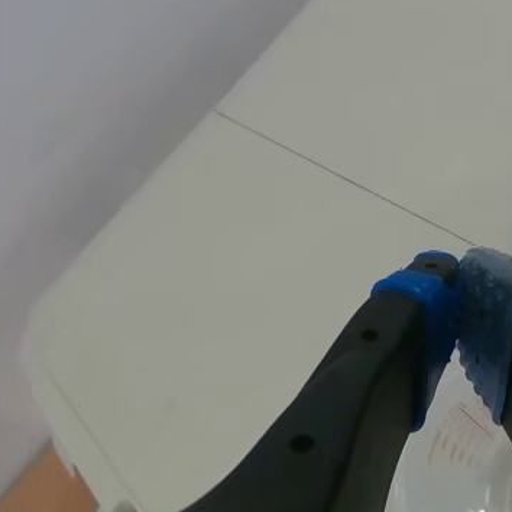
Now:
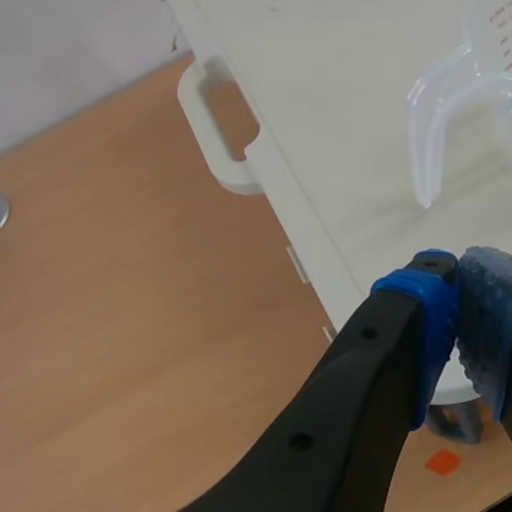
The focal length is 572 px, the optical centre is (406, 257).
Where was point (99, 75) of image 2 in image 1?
[21, 442]
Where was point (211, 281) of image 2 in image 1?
out of view
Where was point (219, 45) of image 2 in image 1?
[122, 482]
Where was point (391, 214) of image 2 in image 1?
out of view
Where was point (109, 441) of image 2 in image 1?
out of view
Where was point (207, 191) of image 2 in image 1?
out of view
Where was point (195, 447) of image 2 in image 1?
out of view
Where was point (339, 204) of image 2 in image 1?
out of view
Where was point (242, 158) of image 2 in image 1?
out of view
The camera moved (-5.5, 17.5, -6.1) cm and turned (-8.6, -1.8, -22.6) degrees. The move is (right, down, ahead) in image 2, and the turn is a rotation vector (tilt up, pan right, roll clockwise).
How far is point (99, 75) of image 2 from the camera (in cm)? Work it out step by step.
Same point in image 1: (21, 442)
Lens distortion: too large to triangulate
Depth ~ 75.6 cm
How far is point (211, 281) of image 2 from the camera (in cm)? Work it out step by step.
Same point in image 1: out of view, so can't triangulate
Depth ~ 59.5 cm
